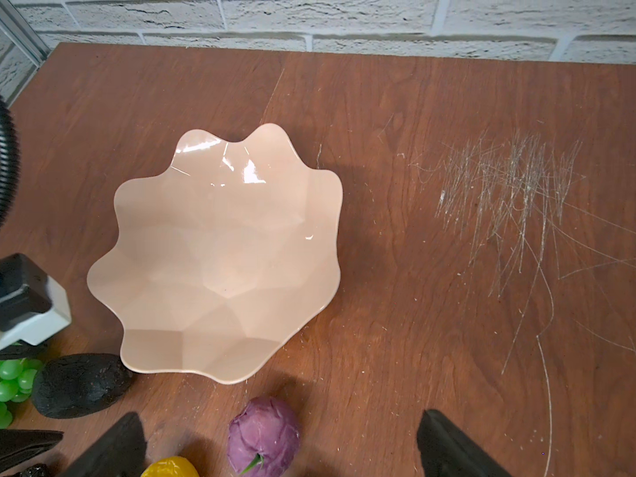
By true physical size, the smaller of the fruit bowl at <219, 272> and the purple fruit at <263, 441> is the purple fruit.
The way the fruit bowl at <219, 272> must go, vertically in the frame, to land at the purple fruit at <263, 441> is down.
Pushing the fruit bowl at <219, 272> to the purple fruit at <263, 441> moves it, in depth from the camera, closer
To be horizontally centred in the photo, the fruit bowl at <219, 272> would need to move right.
